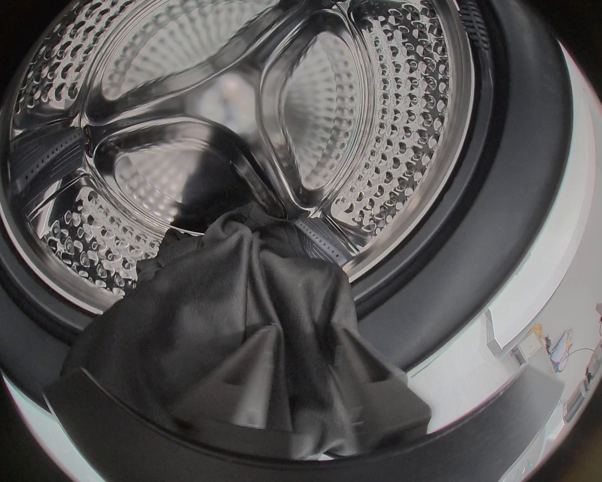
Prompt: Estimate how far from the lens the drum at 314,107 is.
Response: ~22.4 cm

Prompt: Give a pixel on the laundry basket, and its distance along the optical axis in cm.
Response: There isn't a laundry basket in this view.

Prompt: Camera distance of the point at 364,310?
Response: ~11.3 cm

